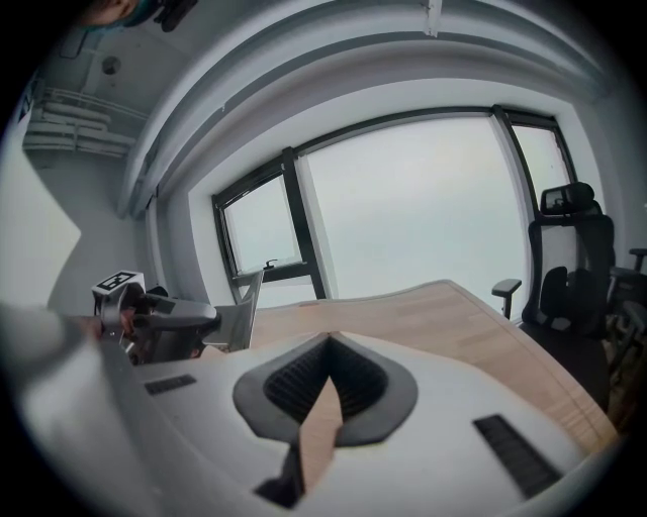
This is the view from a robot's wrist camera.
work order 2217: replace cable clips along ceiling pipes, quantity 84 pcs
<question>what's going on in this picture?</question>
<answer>it's a fisheye view of a room with a wooden table, an office chair, some robotic-looking equipment and big windows, with part of a white and black gripper in the foreground.</answer>
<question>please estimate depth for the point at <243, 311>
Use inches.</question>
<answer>6.5</answer>
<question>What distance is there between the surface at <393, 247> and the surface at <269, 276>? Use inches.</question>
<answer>38.3</answer>
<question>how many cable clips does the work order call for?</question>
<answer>84 pcs</answer>
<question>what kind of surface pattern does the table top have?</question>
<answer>it has a light wood grain look.</answer>
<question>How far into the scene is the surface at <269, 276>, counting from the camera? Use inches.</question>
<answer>47.6</answer>
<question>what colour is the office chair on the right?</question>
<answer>it's black.</answer>
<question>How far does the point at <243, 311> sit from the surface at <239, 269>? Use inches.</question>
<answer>55.3</answer>
